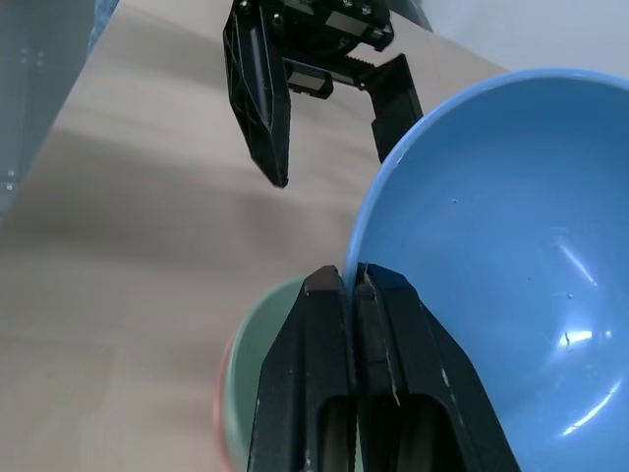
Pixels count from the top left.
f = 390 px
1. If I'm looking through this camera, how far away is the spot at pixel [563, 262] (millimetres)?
133 millimetres
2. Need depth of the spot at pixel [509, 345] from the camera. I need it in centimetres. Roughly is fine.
13 centimetres
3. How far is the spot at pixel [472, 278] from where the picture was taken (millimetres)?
128 millimetres
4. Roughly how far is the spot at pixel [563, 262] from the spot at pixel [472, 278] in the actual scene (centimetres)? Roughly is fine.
4 centimetres
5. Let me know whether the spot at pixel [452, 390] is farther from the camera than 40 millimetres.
yes
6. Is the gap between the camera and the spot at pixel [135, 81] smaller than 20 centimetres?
no
